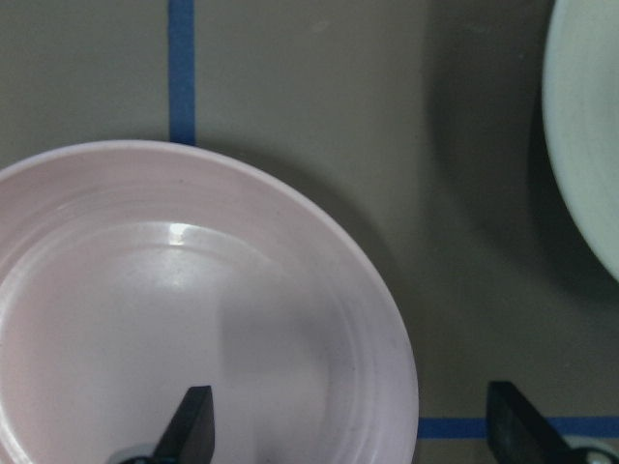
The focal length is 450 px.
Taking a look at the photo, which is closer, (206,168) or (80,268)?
(206,168)

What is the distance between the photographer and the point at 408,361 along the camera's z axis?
0.17 m

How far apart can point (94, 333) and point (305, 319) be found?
8.9 cm

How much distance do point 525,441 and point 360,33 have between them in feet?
0.48

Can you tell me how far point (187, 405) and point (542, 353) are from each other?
14.9 centimetres

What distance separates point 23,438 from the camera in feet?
0.63

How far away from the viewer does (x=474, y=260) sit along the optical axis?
0.18m

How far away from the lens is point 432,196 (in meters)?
0.18

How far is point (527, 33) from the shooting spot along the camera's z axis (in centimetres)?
16.9

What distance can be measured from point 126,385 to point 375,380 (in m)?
0.11

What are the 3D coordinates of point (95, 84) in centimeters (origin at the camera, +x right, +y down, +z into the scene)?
(-8.4, -5.6, 17.1)

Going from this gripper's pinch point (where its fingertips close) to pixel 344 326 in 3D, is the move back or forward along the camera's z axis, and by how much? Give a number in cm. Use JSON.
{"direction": "forward", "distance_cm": 1.9}

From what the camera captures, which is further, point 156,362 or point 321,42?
point 156,362

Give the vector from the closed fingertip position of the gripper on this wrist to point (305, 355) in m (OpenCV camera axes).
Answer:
(-0.016, -0.006, 0.030)

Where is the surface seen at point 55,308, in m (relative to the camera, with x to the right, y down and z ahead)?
(-0.108, 0.032, 0.186)

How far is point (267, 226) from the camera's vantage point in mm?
174

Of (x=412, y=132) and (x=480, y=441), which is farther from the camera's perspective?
(x=480, y=441)

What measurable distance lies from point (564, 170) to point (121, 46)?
167 mm

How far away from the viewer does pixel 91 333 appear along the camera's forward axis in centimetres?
18.8

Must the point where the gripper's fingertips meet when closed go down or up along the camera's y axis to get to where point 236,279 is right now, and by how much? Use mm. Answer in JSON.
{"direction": "up", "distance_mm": 38}

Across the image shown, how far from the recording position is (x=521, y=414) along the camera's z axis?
0.12 meters

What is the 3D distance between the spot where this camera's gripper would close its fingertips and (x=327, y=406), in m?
0.04

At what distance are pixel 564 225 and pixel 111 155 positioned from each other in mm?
177

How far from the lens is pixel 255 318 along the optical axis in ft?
0.62

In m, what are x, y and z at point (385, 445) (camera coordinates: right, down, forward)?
(0.029, 0.086, 0.179)
